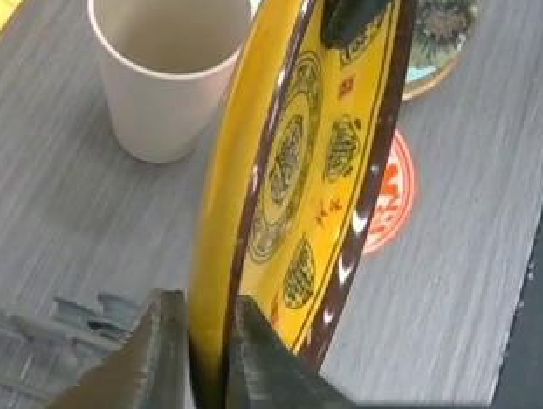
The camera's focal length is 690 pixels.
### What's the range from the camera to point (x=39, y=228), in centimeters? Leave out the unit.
42.2

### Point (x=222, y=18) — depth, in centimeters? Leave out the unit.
38.9

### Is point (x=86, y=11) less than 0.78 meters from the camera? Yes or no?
yes

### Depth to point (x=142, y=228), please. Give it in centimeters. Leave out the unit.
43.7

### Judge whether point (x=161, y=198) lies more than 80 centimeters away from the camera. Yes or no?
no

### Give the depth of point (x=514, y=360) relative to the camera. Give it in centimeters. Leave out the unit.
45.9

